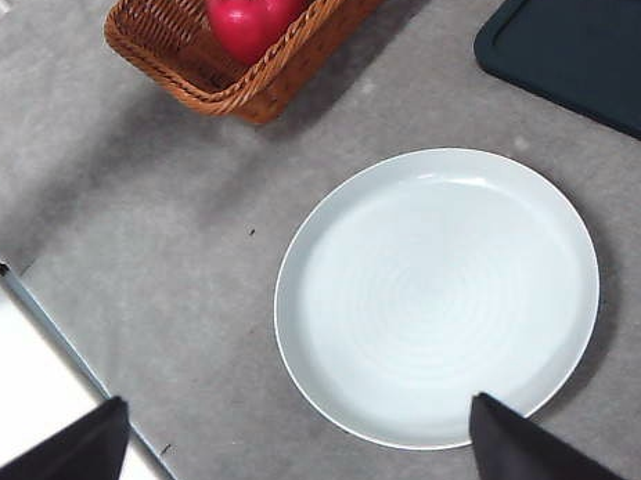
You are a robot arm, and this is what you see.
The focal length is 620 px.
how far away is pixel (573, 269) from pixel (267, 347)
(Unit: millimeters)
About 187 mm.
Please report the distance between the lens and pixel (392, 321). (Unit: millimeters)
372 mm, roughly.
Between pixel (54, 216) and pixel (267, 347), which is further from where the shot was taken?
I'd go with pixel (54, 216).
what is the distance from camera to pixel (273, 321) minus the distance to pixel (573, 269)
(Unit: millimeters)
Estimated 63 mm.
how far away is pixel (24, 24) from the camera in this shot
(Unit: millimeters)
Approximately 700 mm.
